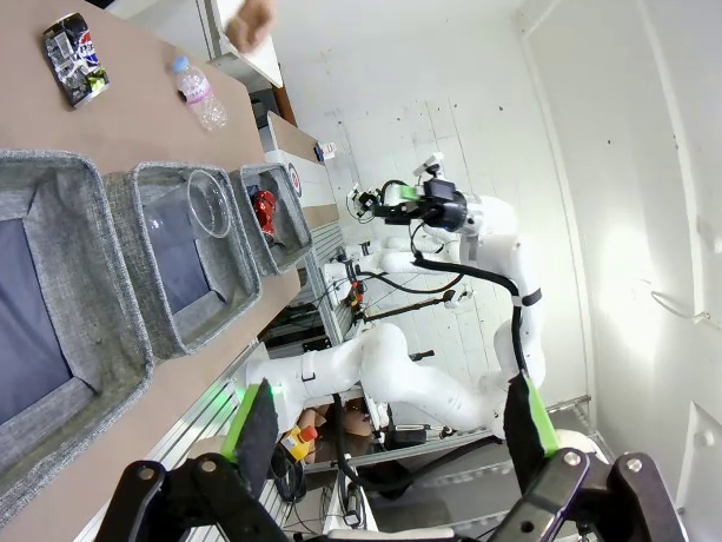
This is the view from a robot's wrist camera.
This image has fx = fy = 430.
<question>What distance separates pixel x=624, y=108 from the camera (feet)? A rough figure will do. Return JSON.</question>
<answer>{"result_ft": 7}</answer>
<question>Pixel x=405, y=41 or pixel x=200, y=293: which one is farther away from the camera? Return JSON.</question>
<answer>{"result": "pixel x=405, y=41"}</answer>
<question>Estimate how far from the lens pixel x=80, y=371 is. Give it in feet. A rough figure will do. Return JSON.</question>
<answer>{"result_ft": 1}</answer>
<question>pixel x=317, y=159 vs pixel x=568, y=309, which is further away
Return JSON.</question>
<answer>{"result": "pixel x=568, y=309"}</answer>
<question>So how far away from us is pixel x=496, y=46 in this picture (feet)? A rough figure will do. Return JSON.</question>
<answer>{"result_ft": 10}</answer>
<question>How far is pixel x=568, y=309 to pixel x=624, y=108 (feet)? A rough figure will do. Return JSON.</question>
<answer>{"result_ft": 7}</answer>
